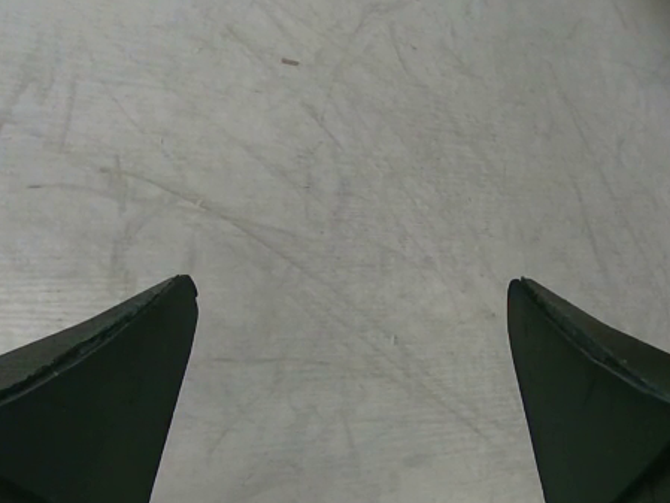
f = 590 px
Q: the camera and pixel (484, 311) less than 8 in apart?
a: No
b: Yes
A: a: No
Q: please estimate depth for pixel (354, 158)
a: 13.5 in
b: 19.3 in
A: a: 13.5 in
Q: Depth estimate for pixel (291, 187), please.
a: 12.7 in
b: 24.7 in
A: a: 12.7 in
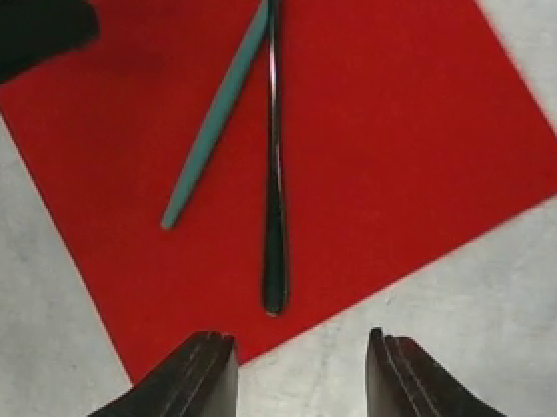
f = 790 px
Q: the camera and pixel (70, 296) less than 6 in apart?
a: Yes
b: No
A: b: No
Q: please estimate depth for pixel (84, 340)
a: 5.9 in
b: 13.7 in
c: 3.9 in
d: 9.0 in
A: b: 13.7 in
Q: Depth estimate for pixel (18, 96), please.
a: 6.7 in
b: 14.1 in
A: b: 14.1 in
